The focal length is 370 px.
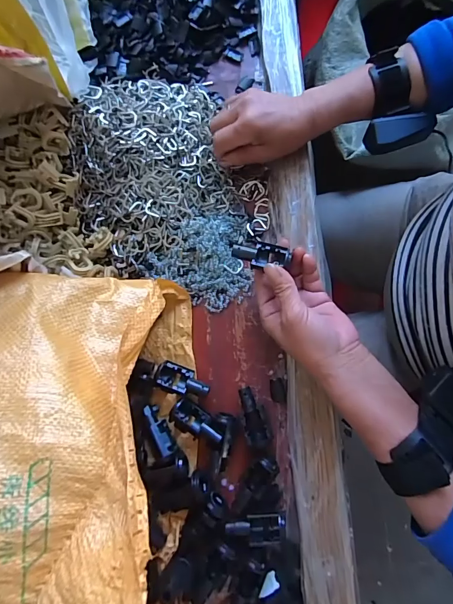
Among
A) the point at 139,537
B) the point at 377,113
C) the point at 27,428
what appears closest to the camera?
the point at 139,537

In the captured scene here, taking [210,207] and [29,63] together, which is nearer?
[29,63]

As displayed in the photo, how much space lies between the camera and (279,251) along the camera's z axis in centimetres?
32.3

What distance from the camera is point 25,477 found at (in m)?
0.26

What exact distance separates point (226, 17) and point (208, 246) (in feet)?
0.94

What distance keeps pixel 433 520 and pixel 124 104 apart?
0.46 meters

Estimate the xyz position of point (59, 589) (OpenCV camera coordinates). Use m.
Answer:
(-0.093, 0.160, 0.245)

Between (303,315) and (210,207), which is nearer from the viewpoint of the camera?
(303,315)

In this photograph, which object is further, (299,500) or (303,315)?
(299,500)

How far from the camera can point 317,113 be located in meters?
0.33

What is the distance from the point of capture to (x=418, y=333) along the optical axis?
357 millimetres

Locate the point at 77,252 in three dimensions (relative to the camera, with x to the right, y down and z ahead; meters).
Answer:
(-0.146, -0.054, 0.376)

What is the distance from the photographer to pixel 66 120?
0.38 metres

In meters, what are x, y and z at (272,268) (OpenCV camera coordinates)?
(0.040, -0.032, 0.309)

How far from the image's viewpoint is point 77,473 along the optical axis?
263 mm

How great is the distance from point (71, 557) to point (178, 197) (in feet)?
0.96

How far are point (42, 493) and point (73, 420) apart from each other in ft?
0.14

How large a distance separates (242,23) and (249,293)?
329 mm

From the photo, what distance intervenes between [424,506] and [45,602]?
248mm

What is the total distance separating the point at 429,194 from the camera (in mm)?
437

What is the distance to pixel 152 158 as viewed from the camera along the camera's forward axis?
1.223 feet

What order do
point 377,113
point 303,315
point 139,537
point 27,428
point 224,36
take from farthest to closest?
point 224,36
point 377,113
point 303,315
point 27,428
point 139,537

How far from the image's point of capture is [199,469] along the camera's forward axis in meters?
0.36
